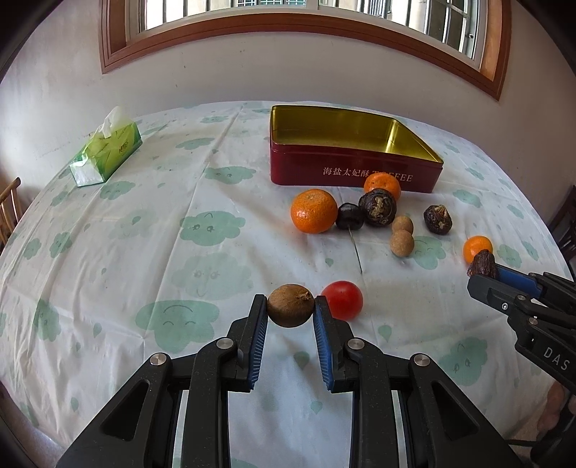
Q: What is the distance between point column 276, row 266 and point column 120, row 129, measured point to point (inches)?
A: 15.2
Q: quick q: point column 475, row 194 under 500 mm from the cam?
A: yes
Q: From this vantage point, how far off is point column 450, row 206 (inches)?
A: 10.0
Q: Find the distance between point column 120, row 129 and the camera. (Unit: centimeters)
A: 27.4
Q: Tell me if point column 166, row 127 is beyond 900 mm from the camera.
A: no
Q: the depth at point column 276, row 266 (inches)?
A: 7.1
